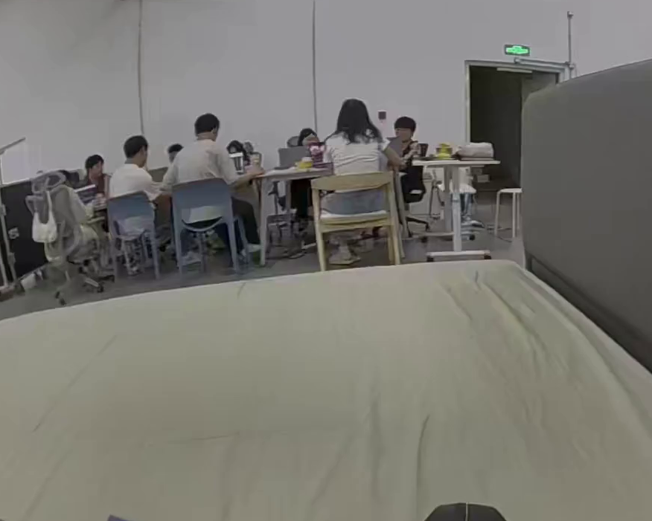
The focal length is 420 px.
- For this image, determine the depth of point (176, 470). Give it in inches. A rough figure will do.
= 19
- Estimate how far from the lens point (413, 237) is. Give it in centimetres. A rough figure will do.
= 407
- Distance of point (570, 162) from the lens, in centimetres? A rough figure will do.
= 79
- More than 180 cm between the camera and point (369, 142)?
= yes
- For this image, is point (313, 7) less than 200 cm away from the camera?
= no
